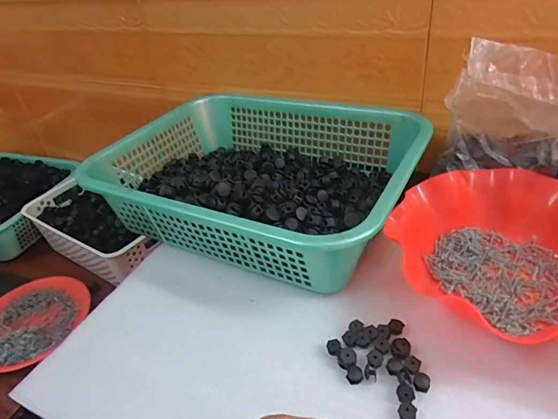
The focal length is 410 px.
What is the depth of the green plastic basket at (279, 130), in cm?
54.3
